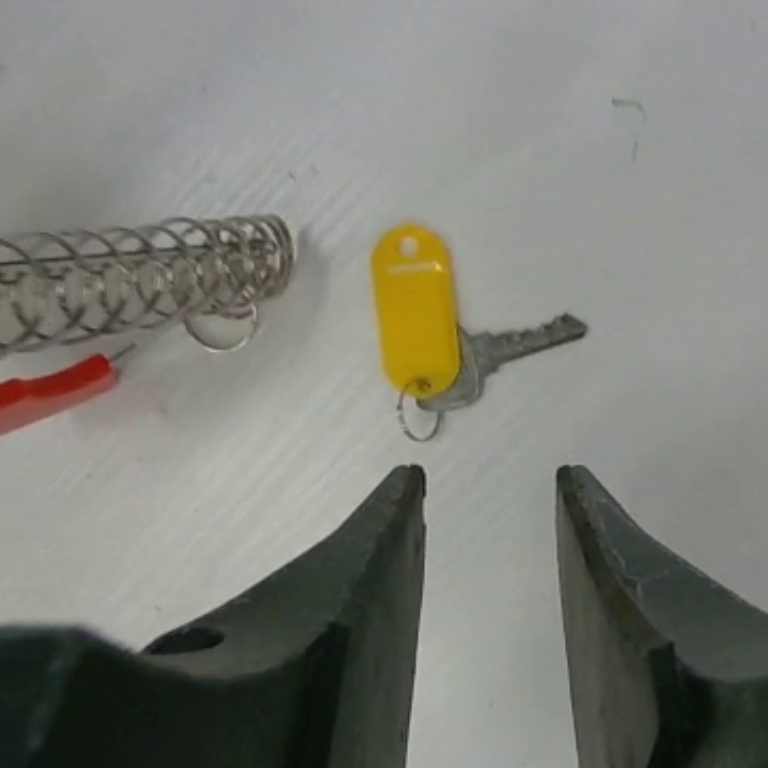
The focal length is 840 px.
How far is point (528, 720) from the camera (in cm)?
24.7
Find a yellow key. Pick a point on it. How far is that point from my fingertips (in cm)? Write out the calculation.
Where the fingertips would meet: pixel (490, 481), depth: about 14.9 cm
Yellow key: pixel (412, 276), depth: about 23.6 cm
Ahead = object depth - fingertip depth = 23.6 - 14.9 = 8.7 cm
Right of the fingertips: about -2.3 cm
Down from the fingertips: about -4.8 cm
Total distance = sqrt(ahead^2 + right^2 + down^2) = sqrt(8.7^2 + (-2.3)^2 + (-4.8)^2) = 10.2 cm
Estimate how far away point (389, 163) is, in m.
0.235
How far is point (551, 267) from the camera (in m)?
0.238
